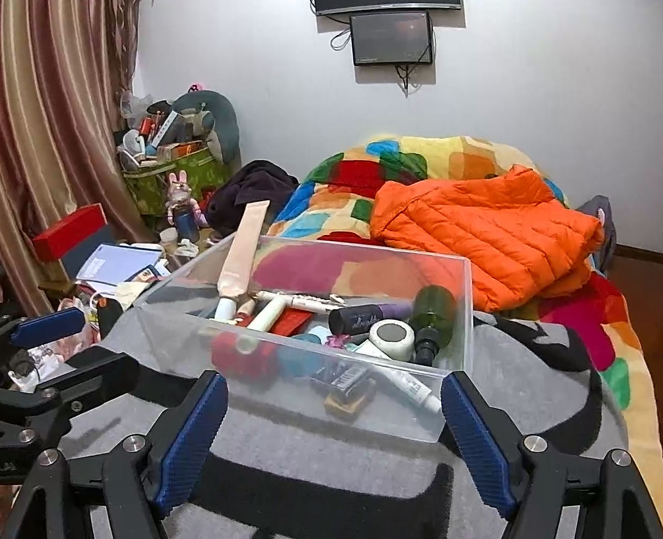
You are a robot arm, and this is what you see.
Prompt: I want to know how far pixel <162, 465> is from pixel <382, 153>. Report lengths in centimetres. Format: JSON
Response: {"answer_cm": 96.7}

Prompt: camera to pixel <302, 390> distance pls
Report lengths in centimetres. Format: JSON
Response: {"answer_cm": 21.3}

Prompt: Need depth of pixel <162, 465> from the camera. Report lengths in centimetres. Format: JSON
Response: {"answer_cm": 6.2}

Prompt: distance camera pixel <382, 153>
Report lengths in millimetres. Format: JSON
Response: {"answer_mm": 927}

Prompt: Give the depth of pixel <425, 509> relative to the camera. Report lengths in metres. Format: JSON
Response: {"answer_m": 0.154}

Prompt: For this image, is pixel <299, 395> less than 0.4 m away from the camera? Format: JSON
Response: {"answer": true}

